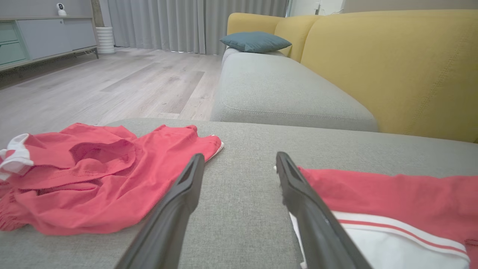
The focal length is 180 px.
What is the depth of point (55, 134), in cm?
27.5
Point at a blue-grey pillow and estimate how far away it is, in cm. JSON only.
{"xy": [254, 40], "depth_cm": 150.5}
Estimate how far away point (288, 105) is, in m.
0.578
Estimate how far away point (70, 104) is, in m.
1.197
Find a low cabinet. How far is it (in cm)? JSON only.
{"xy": [44, 37], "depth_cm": 159.9}
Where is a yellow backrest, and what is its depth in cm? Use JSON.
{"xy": [392, 67], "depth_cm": 60.6}
